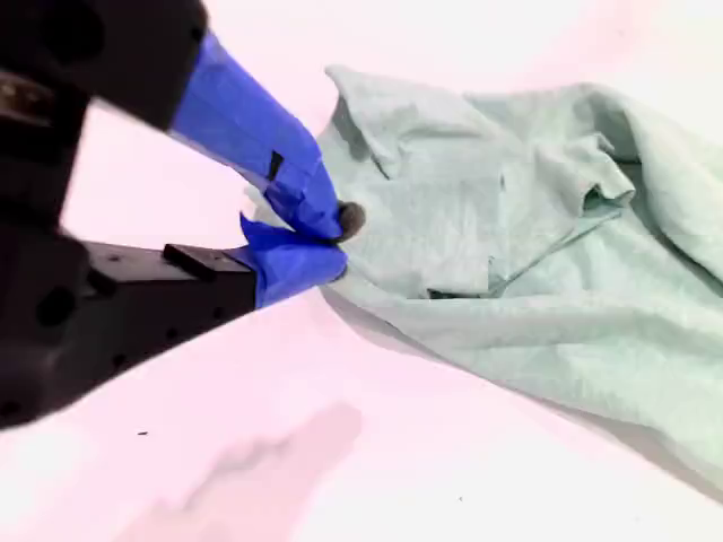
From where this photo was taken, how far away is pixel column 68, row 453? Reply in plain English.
Seen from the camera, pixel column 68, row 453 lies at a depth of 21.5cm.
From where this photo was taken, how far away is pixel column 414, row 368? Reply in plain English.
Seen from the camera, pixel column 414, row 368 lies at a depth of 20.0cm.
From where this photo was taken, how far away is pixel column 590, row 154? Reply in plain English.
Seen from the camera, pixel column 590, row 154 lies at a depth of 21.5cm.
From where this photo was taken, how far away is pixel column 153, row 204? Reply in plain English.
Seen from the camera, pixel column 153, row 204 lies at a depth of 30.0cm.
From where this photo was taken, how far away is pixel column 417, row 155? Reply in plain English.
Seen from the camera, pixel column 417, row 155 lies at a depth of 24.0cm.
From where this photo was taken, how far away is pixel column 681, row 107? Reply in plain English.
Seen from the camera, pixel column 681, row 107 lies at a depth of 24.1cm.
